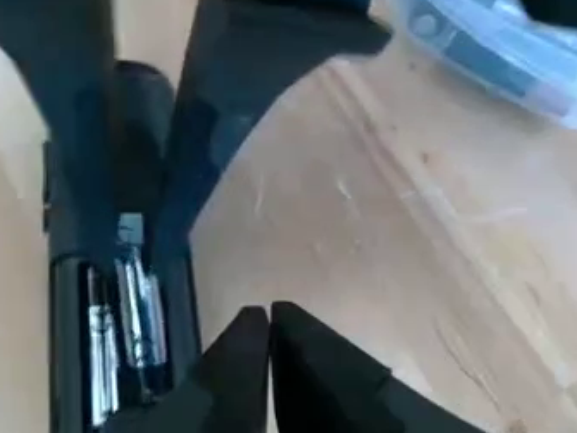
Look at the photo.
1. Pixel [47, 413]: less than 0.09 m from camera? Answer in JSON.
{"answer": false}
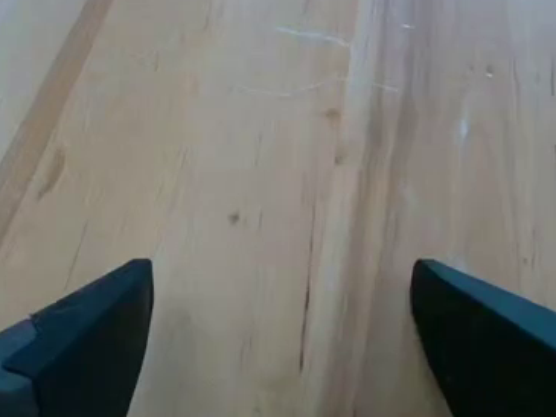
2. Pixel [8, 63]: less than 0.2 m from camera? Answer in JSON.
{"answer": true}
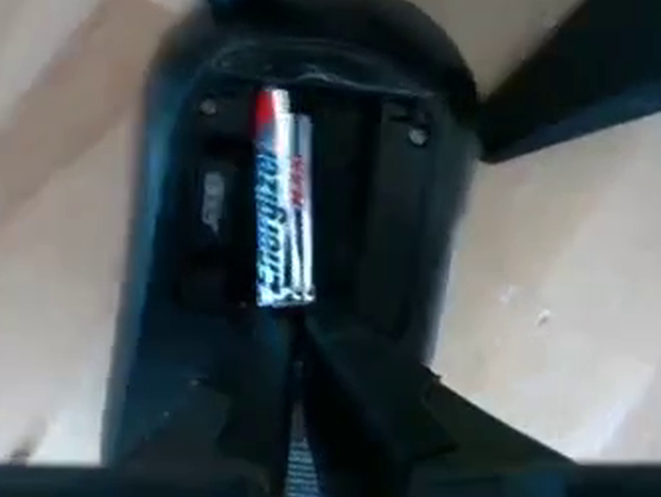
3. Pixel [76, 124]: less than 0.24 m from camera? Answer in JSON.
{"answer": true}
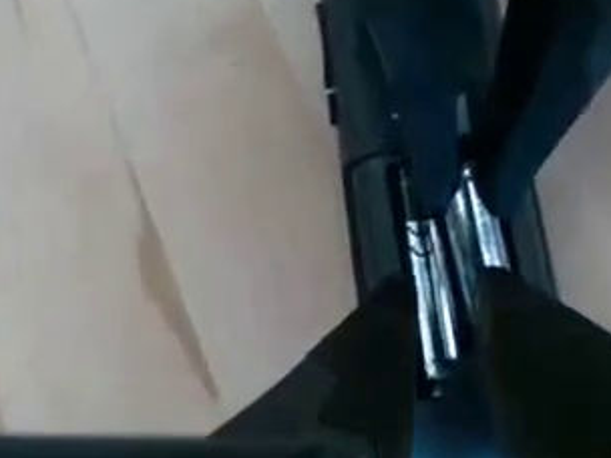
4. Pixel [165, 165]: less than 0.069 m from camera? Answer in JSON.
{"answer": false}
